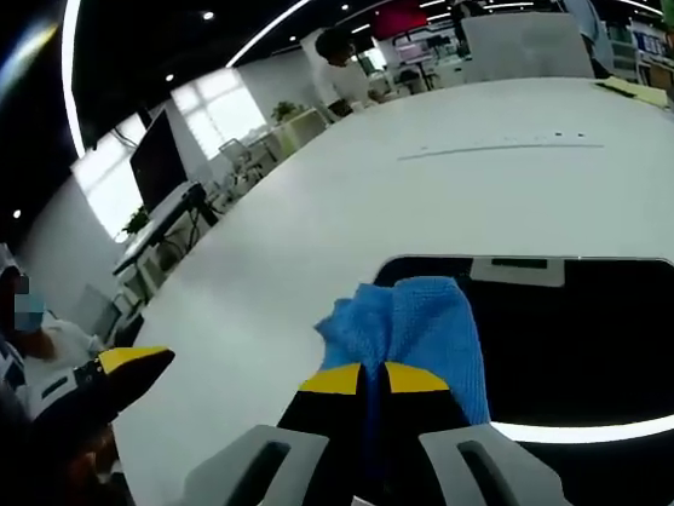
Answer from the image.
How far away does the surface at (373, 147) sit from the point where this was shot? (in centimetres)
43.2 cm

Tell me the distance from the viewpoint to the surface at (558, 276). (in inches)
4.2 in

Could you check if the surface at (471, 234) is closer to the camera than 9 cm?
no

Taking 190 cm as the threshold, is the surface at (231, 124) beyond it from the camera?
yes

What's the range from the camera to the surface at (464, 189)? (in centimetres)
21.9 cm

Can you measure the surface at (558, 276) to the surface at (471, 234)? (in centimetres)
7.8 cm

